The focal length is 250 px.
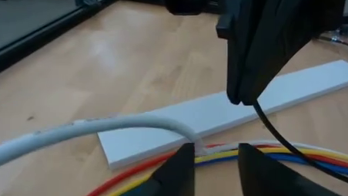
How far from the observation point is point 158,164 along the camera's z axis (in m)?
0.22

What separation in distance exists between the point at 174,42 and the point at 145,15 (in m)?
0.14

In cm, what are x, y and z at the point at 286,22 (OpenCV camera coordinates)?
(5.2, -3.5, 11.3)

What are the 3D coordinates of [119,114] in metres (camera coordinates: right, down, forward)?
(-0.057, 0.017, 0.272)

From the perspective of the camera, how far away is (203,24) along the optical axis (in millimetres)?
498

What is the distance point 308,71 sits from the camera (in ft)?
1.17

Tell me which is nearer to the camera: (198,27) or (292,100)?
(292,100)

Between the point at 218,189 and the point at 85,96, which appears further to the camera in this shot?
the point at 85,96

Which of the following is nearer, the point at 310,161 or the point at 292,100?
the point at 310,161

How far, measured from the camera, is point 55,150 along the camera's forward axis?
0.751ft

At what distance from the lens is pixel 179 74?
0.34 m

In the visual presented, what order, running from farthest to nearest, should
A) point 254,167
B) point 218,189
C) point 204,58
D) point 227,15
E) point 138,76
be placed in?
1. point 204,58
2. point 138,76
3. point 218,189
4. point 227,15
5. point 254,167

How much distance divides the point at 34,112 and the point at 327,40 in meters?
0.50

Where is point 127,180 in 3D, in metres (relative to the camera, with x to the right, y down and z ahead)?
(-0.038, 0.068, 0.204)

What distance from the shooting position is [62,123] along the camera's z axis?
0.26 metres

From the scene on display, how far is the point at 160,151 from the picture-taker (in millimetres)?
232

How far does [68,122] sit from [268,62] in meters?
0.21

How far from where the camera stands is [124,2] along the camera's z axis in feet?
1.90

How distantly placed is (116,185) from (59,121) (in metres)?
0.10

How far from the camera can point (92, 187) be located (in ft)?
0.65

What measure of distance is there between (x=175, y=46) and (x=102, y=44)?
0.11m

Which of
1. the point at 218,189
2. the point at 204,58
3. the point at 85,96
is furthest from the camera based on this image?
the point at 204,58

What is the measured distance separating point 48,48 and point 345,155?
39.9 cm
